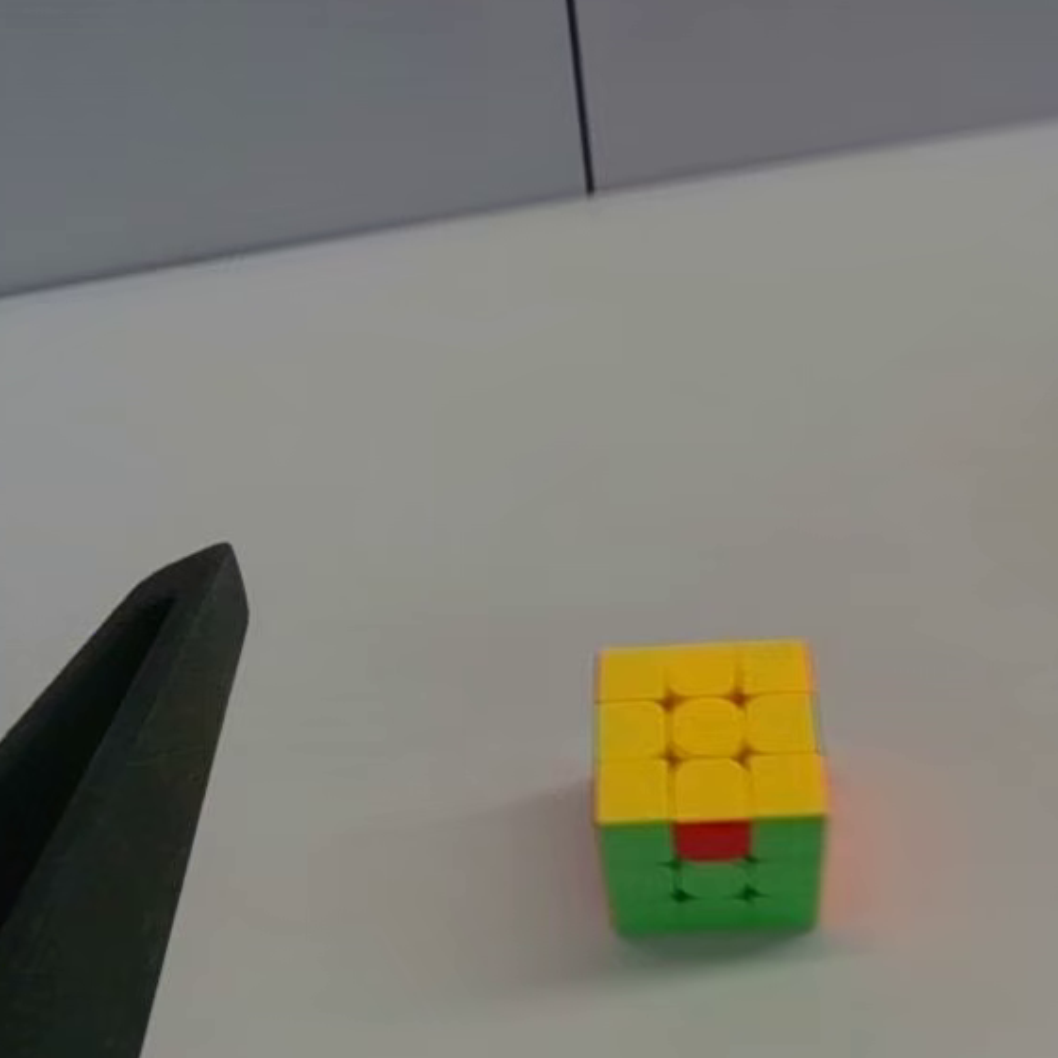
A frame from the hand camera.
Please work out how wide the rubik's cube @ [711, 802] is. approximately 2.2 inches
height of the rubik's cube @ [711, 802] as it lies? approximately 2.3 inches
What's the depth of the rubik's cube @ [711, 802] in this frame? approximately 11.4 inches
